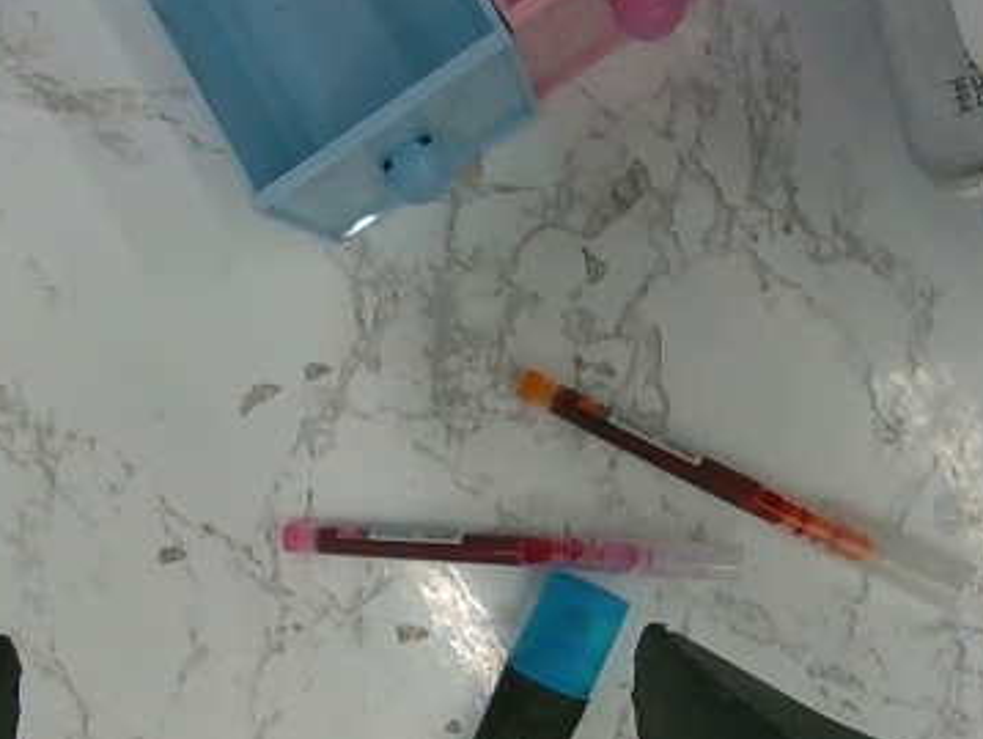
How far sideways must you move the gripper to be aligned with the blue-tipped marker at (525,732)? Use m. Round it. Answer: Something like 0.06 m right.
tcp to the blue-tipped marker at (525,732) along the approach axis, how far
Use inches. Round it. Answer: Around 3 in to go.
